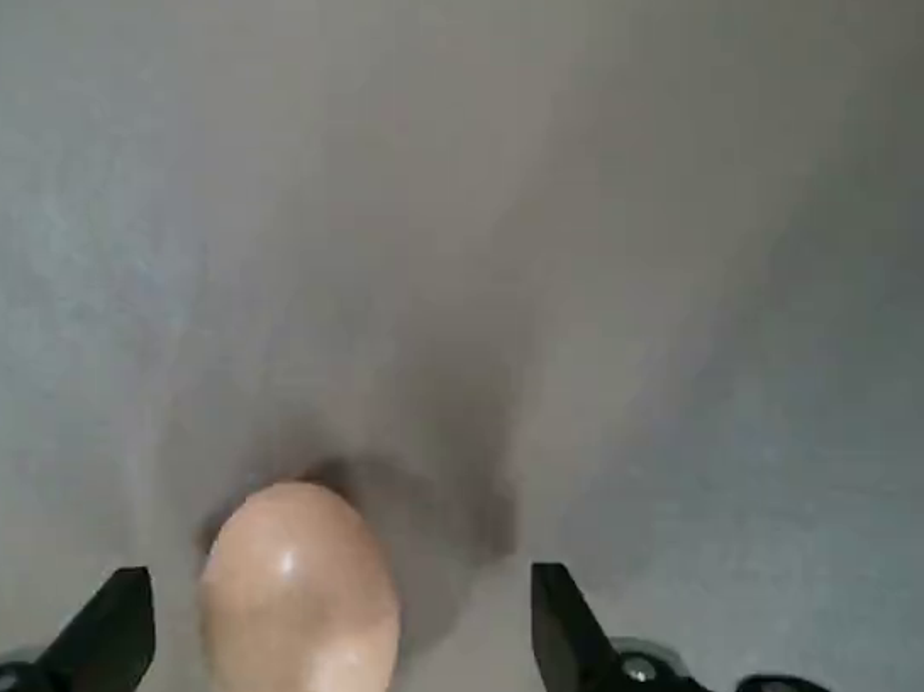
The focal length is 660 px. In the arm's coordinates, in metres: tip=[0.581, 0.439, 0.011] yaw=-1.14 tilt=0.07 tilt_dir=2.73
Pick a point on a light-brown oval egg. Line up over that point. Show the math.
Light-brown oval egg: pixel (300, 609)
Going straight down, the gripper lands at: (347, 570)
Gap right in the image ≈ -0.005 m
Gap up in the image ≈ 0.010 m (measured parallel to the ground, though from here the point appears below the landing spot)
Image right, in the arm's axes = (cos(yaw), sin(yaw)) = (cos(-1.14), sin(-1.14)) = (0.418, -0.909)
Image up, in the arm's axes = (-sin(yaw), cos(yaw)) = (0.909, 0.418)
Move = gap right * image right + gap up * image up = -0.005 * (0.418, -0.909) + 0.010 * (0.909, 0.418) = (0.007, 0.009) m
Target = tip + move = (0.581, 0.439) + (0.007, 0.009) = (0.588, 0.448) m
Distance to move = sqrt(0.007^2 + 0.009^2) = 0.011 m
Already lined up (within 0.02 m)? 0.011 < 0.02, so yes
